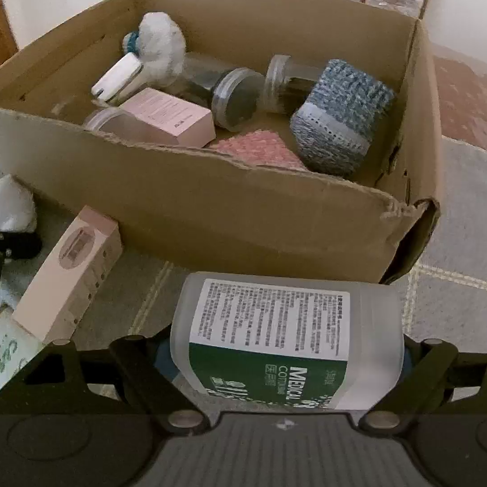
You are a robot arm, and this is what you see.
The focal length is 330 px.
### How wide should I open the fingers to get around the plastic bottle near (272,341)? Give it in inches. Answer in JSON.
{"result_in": 1.8}

